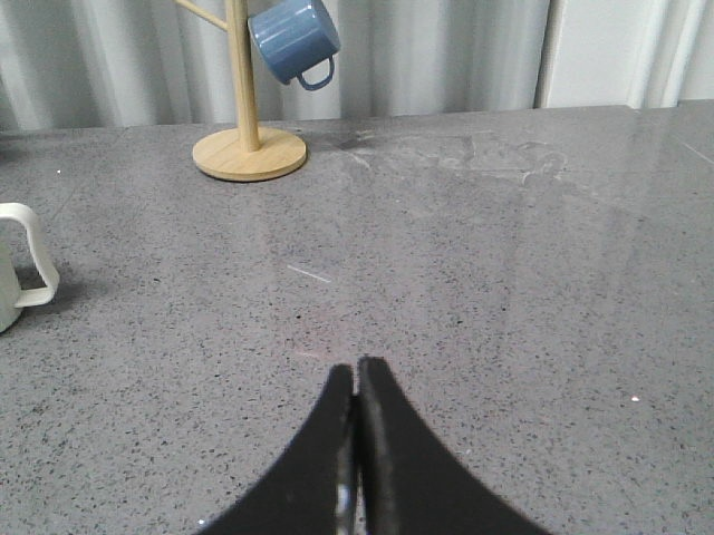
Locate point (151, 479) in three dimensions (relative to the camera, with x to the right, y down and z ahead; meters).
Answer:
(-0.104, 0.116, 0.286)

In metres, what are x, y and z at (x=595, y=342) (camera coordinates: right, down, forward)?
(0.160, 0.058, 0.366)

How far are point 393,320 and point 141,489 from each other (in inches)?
7.39

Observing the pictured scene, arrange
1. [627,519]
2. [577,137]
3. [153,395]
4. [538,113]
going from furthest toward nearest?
[538,113] → [577,137] → [153,395] → [627,519]

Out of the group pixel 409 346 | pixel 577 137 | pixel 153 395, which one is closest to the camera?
pixel 153 395

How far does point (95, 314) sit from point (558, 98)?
0.639 metres

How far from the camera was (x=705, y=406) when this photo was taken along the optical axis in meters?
0.320

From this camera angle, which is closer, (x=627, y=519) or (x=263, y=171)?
(x=627, y=519)

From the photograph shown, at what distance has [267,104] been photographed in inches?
29.21

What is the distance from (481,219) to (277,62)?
0.246 m

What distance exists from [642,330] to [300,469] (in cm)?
36.4

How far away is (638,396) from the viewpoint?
0.327 metres

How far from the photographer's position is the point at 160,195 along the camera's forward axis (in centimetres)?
55.9

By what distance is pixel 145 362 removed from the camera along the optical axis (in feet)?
1.172

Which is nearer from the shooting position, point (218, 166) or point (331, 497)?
point (331, 497)

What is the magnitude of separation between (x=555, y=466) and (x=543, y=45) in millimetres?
606

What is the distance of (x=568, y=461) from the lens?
0.953 ft

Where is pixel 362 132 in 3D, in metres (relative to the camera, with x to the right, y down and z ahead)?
(0.011, -0.156, 0.701)

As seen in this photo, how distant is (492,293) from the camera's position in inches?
16.24

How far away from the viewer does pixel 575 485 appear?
0.916 ft

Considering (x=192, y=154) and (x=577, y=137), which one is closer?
(x=192, y=154)

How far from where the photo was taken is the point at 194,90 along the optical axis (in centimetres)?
72.9

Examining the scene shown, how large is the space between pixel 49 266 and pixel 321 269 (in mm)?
196
